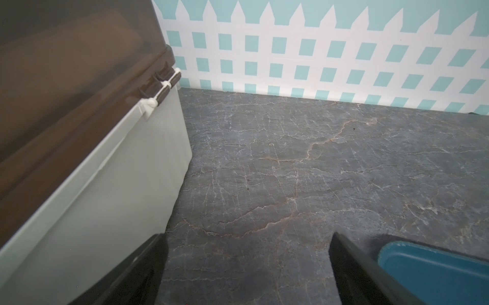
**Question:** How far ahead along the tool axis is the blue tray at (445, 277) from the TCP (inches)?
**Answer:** Something like 1 in.

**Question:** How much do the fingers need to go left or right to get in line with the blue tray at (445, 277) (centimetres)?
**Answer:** It's 19 cm right.

